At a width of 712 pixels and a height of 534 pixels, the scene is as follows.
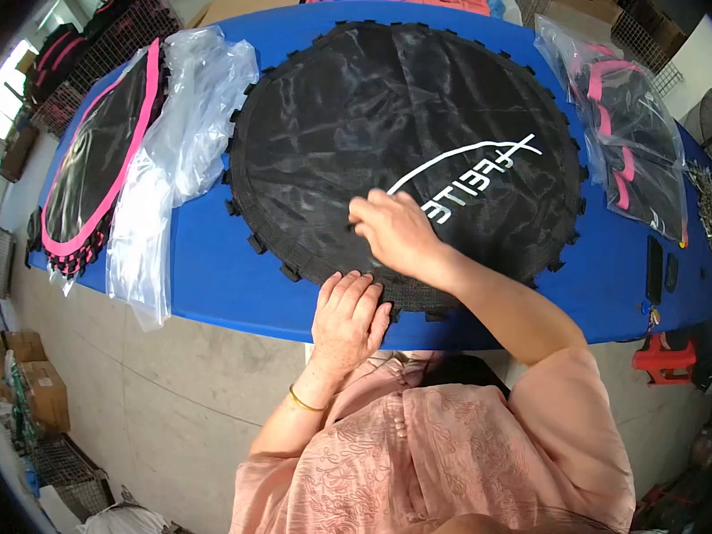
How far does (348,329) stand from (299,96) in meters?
0.457

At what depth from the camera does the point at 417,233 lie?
12.94 inches

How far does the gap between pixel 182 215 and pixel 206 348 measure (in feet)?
2.827

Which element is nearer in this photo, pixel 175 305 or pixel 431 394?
pixel 431 394

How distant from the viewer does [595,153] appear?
1.338 ft

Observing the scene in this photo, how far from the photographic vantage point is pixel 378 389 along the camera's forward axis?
39.8cm

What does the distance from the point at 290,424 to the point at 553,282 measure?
46.7 centimetres

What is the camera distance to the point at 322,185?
430mm

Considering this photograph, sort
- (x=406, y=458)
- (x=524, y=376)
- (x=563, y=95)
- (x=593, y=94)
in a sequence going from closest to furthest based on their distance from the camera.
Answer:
1. (x=406, y=458)
2. (x=524, y=376)
3. (x=593, y=94)
4. (x=563, y=95)

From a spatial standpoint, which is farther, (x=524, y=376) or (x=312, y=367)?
(x=312, y=367)

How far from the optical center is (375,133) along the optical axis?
451mm

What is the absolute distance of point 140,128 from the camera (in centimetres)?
42.5

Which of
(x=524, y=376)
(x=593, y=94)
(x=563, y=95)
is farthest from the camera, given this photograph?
(x=563, y=95)

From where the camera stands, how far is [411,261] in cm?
33.0

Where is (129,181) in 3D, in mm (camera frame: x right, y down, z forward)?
(-470, -173, 399)

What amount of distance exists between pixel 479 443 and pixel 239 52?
2.945 feet

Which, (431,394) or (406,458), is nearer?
(406,458)

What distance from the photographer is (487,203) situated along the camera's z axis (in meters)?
0.410

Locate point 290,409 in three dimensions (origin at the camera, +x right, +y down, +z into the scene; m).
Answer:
(-0.100, 0.212, 0.362)

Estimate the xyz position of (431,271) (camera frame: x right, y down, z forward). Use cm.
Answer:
(9.1, 0.6, 32.3)

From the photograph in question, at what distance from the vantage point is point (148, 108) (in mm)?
421

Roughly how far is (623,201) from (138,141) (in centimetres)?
108.0

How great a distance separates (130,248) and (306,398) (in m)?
0.465
